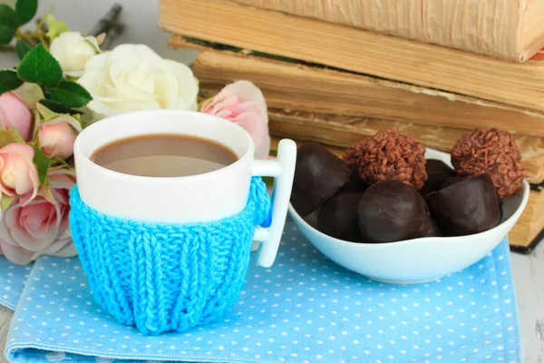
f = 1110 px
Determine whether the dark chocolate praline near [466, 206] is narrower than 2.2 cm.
nope
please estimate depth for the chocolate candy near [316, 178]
0.663 m or so.
